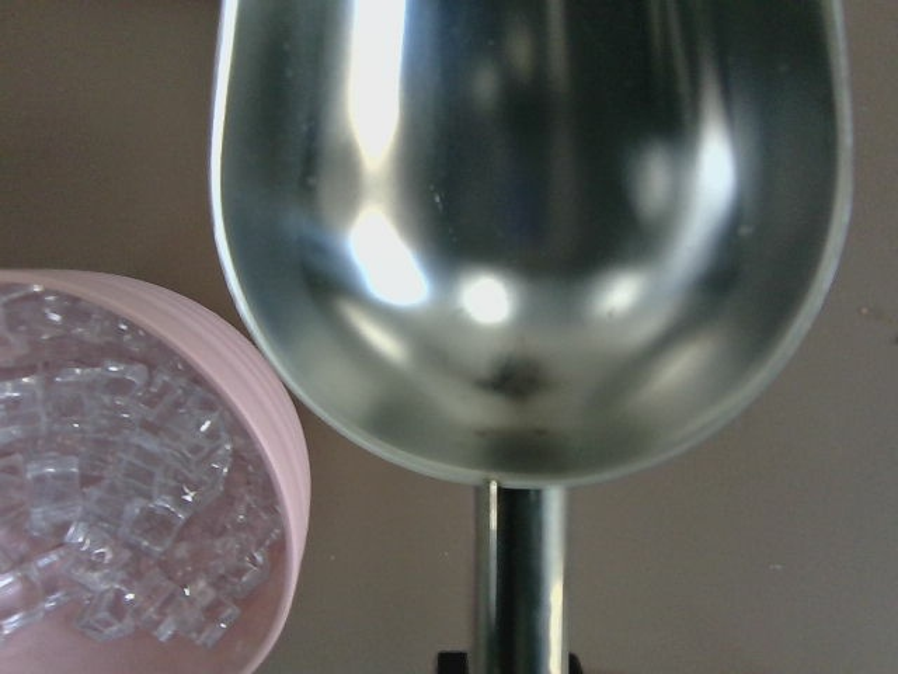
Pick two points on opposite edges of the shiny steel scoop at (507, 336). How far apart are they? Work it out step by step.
Actual size ≈ 10.9 cm
Opposite edges: (254, 336), (801, 336)
Apparent size = 801 - 254 = 547 px
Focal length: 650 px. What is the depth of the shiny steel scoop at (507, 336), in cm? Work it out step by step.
Depth = focal length × actual size / apparent size = 650 × 10.9 / 547 = 13.0 cm
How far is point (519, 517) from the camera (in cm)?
10.5
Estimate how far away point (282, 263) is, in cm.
13.3
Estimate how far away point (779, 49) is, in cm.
13.0
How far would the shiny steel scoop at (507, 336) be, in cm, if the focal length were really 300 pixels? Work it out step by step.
Depth = focal length × actual size / apparent size = 300 × 10.9 / 547 = 6.0 cm
